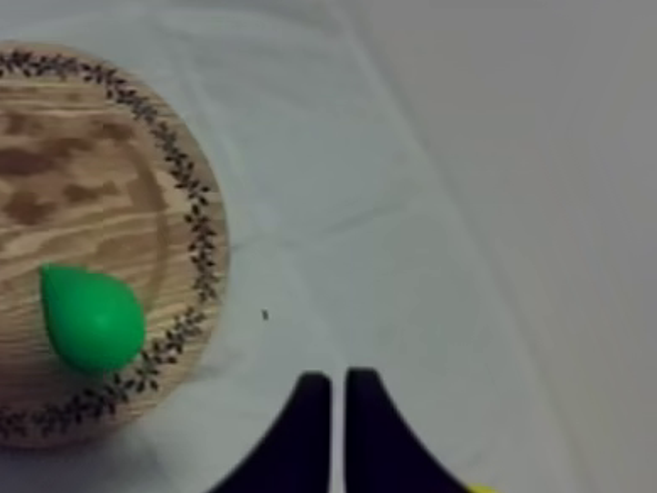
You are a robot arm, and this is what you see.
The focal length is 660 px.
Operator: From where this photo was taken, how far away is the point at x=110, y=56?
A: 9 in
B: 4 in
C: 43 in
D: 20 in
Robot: D
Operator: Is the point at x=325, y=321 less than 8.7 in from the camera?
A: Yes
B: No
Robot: B
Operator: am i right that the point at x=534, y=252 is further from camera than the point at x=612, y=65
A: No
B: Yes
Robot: B
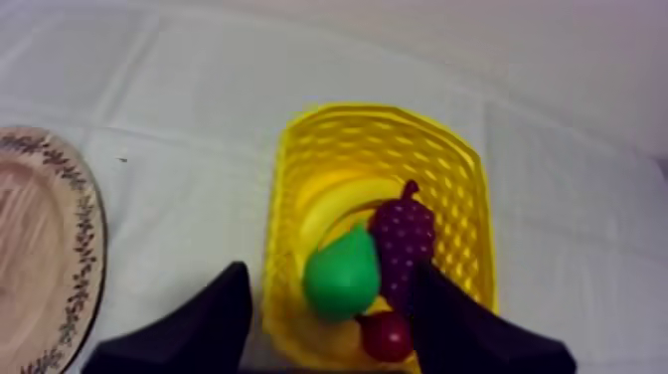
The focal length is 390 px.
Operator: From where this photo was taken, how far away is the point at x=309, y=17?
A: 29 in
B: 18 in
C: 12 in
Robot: B
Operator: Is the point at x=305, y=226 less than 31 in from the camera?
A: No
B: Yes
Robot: B
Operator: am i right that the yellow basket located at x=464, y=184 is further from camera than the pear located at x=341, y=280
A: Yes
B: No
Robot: A
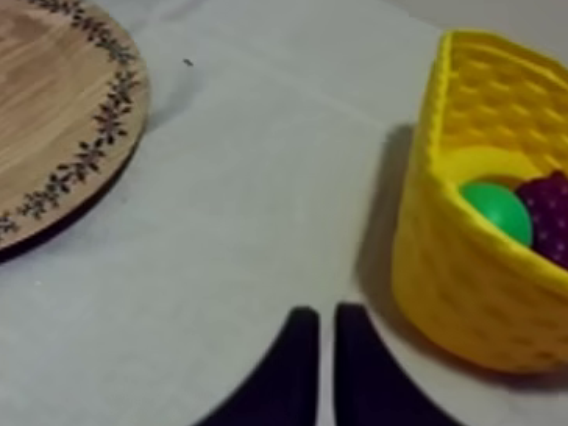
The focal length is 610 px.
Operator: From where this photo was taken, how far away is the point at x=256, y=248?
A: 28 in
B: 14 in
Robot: B
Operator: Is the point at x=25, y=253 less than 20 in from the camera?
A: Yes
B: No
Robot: A
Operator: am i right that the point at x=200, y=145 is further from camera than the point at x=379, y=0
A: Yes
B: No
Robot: B
